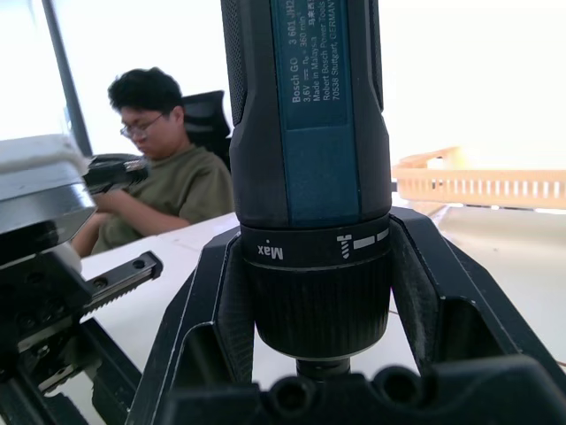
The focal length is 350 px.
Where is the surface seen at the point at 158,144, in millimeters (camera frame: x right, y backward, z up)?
(-337, -930, 177)

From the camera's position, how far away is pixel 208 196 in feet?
3.114

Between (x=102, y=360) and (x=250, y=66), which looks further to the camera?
(x=102, y=360)

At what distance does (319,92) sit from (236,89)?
18mm

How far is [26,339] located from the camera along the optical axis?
11.4 cm

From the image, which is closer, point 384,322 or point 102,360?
point 384,322

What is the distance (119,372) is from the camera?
0.127 m

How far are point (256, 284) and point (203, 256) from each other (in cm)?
1.4

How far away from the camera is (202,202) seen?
944 millimetres

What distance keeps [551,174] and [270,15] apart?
18.56 inches

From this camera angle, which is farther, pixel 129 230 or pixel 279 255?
pixel 129 230

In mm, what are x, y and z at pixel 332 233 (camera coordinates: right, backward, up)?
(10, -71, -5)

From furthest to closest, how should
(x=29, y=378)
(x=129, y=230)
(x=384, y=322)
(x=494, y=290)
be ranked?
1. (x=129, y=230)
2. (x=29, y=378)
3. (x=384, y=322)
4. (x=494, y=290)

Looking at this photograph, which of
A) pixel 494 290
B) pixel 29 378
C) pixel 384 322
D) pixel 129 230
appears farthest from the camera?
pixel 129 230

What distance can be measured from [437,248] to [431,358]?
0.068 ft

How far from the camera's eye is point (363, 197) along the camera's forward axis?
71 mm

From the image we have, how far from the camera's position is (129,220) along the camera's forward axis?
85.6 centimetres

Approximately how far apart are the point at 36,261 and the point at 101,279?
1.04 inches

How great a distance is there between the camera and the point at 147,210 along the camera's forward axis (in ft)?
2.832

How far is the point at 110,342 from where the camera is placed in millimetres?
134

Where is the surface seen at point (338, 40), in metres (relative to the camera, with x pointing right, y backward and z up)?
(0.011, -0.066, 0.033)

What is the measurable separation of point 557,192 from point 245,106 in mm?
474

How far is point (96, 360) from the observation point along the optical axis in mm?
130
